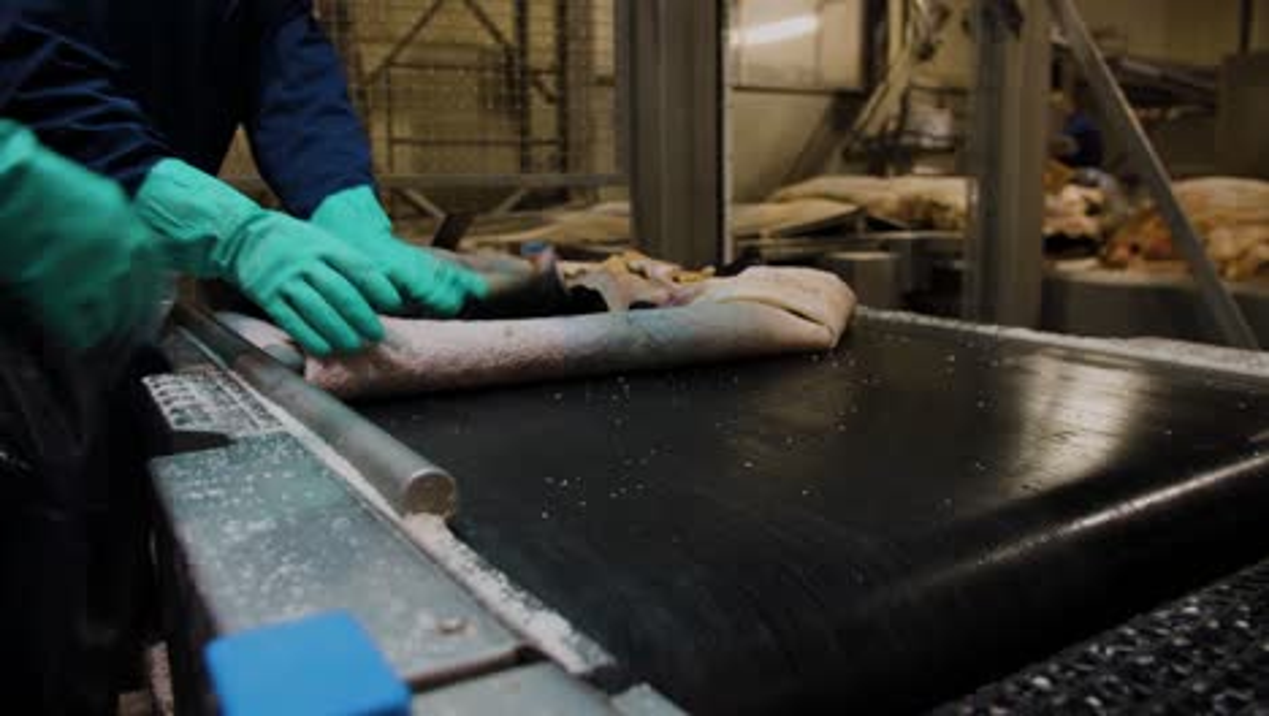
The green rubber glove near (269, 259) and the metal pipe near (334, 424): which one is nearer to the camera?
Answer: The metal pipe.
